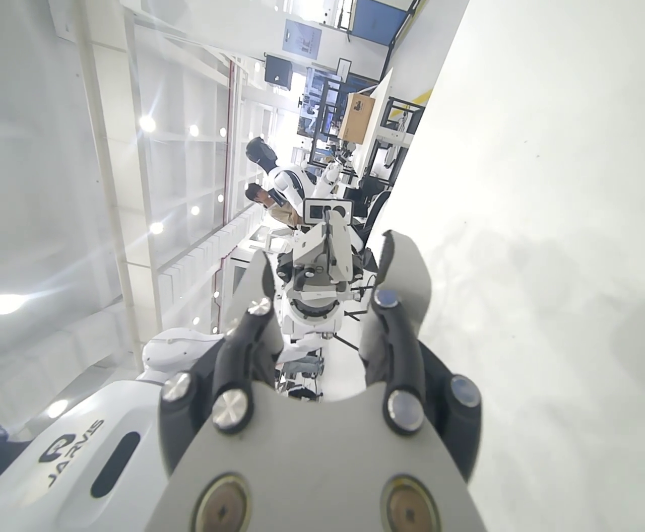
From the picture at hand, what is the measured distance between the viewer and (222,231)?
18.317 feet

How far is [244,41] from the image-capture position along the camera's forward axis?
4.086m

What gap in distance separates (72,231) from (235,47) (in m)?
4.114

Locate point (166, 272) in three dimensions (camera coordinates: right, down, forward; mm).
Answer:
(-3157, 322, 4404)

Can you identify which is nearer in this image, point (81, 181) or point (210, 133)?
point (81, 181)

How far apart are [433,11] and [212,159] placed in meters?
4.636

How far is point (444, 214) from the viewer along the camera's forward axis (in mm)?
335

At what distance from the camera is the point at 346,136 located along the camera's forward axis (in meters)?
1.614

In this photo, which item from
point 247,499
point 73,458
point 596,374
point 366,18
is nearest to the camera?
point 247,499

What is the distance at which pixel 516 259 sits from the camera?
0.665 ft

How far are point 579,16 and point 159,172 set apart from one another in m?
5.283

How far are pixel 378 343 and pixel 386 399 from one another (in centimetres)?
1.9

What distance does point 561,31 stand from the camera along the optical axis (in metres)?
0.209

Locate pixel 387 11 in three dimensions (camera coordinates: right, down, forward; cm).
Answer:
(91.5, -373.0, 344.1)

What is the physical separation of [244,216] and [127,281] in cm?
286.7

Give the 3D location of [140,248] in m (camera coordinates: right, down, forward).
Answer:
(-3.218, -0.135, 3.866)

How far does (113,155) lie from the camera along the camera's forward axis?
334.8cm

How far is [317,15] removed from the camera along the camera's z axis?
4.096 meters

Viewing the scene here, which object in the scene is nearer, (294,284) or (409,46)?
(294,284)

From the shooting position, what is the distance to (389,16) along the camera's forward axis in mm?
3515

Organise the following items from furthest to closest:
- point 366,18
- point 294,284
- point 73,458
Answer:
point 366,18, point 73,458, point 294,284

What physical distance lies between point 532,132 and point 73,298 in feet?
17.440

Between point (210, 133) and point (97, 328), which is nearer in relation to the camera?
point (97, 328)
